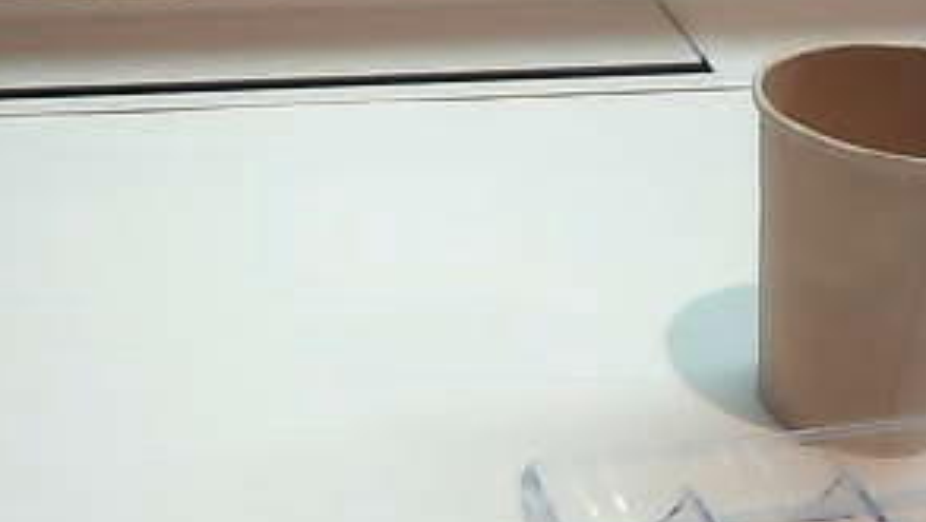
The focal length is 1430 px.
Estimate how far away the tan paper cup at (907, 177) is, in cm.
38.6
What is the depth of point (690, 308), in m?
0.447
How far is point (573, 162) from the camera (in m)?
0.539
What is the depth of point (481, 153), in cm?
54.8
